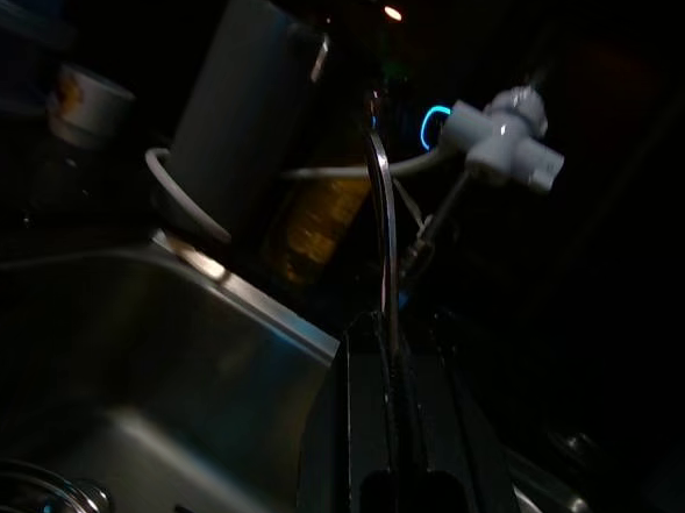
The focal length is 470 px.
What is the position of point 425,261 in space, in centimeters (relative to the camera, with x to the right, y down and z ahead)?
(7.7, 0.4, 43.9)

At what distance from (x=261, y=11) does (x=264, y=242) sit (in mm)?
231

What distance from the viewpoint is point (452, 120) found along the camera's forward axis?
0.997ft

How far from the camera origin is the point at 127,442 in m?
0.466

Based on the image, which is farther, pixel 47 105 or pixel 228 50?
pixel 47 105

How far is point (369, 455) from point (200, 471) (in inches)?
18.36

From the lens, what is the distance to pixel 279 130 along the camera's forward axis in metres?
0.464

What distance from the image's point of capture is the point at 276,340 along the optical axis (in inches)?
17.68

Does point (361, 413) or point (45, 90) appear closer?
point (361, 413)

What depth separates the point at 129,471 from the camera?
0.447 metres

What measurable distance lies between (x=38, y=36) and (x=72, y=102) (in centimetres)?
6.7

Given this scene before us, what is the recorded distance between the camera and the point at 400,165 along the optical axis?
0.392 metres

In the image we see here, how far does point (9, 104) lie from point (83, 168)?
10.2 cm

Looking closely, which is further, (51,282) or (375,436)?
(51,282)

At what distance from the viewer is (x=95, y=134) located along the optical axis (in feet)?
1.755

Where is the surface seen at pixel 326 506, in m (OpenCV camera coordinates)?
(-0.002, 0.034, 0.064)

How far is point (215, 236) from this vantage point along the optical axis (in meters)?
0.453

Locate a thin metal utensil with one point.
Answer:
[380,219]
